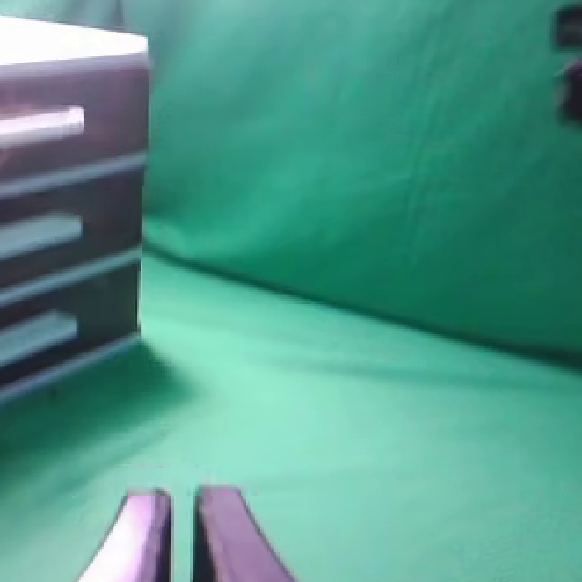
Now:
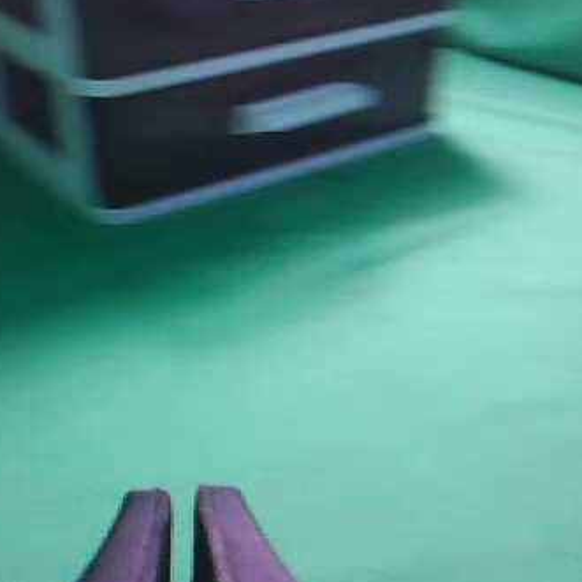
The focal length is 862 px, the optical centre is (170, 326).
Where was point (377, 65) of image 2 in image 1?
[86, 295]
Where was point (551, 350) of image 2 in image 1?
hidden
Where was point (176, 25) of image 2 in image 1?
out of view
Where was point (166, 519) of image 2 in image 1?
on the gripper
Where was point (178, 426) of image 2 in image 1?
out of view
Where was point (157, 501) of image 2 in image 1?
on the gripper
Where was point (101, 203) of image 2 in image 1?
out of view
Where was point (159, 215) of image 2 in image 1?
out of view
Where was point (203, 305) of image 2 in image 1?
out of view
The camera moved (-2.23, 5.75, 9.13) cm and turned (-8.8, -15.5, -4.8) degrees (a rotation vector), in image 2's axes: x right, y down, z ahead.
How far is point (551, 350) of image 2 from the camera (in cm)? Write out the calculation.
Same point in image 1: hidden, so can't triangulate
Estimated depth ≈ 47.8 cm
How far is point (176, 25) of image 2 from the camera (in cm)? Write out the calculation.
Same point in image 1: out of view, so can't triangulate
Estimated depth ≈ 57.6 cm
